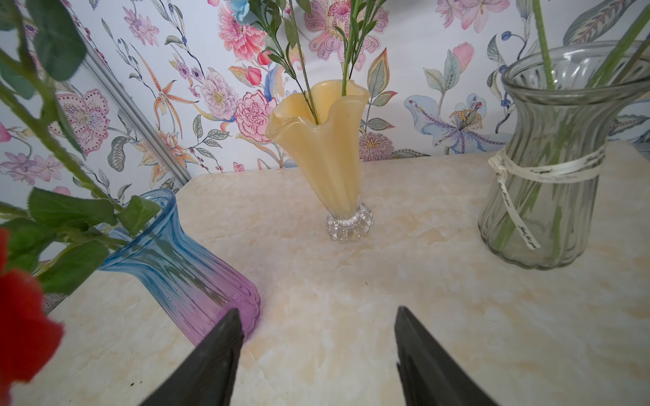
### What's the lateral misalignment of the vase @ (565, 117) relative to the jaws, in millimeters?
right by 205 mm

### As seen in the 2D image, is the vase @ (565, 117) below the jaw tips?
no

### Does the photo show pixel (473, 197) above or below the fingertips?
above

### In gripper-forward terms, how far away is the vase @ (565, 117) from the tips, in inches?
5.3 in

